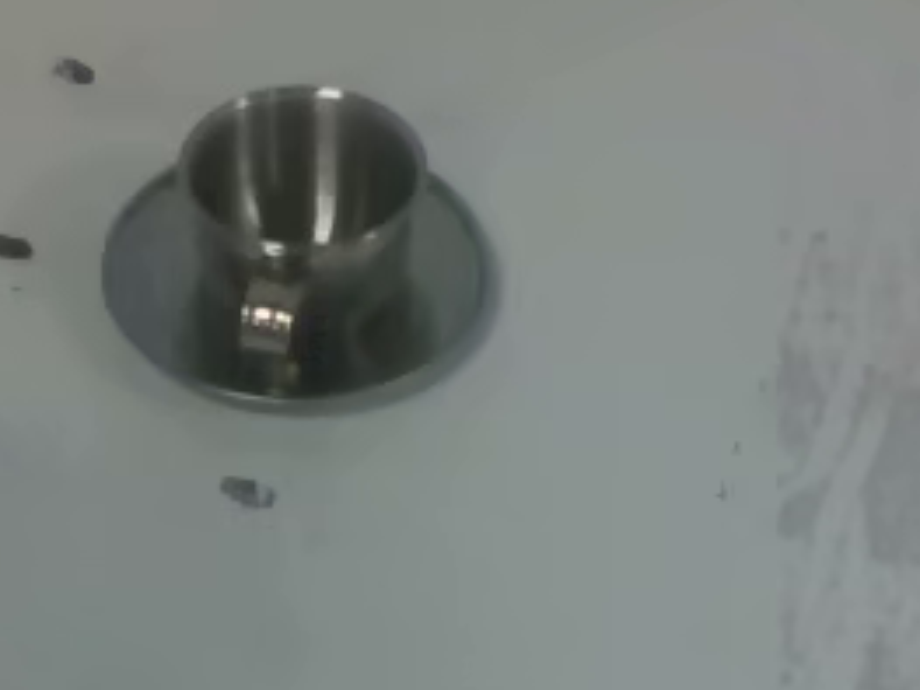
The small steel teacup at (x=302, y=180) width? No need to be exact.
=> around 6 cm
